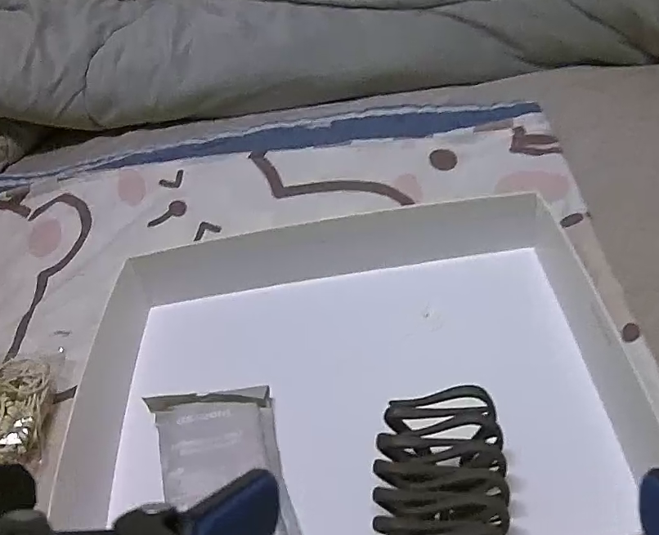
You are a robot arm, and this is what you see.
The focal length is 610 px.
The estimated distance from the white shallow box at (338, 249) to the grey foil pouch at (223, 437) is 6.7 in.
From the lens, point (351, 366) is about 15.3 in away.
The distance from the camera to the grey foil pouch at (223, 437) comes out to 13.3 in.
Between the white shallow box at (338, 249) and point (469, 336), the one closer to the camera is point (469, 336).
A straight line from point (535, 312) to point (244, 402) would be 7.9 in long.
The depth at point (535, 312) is 15.5 in.
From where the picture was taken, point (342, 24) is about 27.9 in away.
